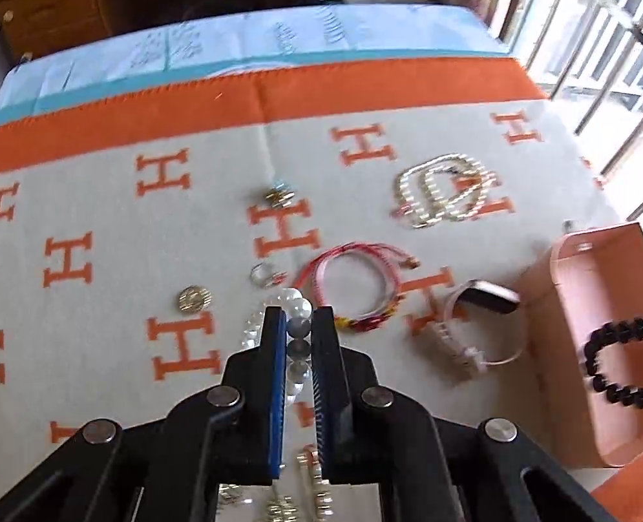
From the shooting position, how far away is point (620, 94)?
1385 millimetres

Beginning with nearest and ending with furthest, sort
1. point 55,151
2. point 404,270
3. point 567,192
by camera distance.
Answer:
point 404,270
point 55,151
point 567,192

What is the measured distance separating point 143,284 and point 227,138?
147 mm

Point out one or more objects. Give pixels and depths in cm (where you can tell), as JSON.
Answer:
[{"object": "box", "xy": [584, 280], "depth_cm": 28.8}, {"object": "clear white bead bracelet", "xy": [298, 354]}, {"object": "H-patterned blanket", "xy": [86, 196], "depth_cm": 29.3}, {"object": "black bracelet", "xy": [616, 367]}]

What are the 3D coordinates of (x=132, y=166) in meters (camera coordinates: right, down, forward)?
(-0.163, -0.080, 0.309)

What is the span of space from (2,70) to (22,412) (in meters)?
1.314

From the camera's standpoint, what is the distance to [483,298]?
0.876ft

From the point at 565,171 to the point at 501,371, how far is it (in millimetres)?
225

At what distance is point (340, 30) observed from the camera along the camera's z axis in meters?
0.417

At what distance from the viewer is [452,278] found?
11.33 inches

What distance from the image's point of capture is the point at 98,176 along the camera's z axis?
0.993 ft

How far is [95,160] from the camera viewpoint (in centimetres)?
30.9

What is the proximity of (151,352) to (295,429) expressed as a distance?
0.108 meters

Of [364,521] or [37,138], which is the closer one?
[364,521]

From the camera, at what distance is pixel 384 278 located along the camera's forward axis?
284 mm

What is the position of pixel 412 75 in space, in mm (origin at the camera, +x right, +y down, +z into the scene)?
(101, -196, 385)

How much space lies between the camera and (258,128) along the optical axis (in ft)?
1.103

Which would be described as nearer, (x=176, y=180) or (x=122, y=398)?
(x=122, y=398)
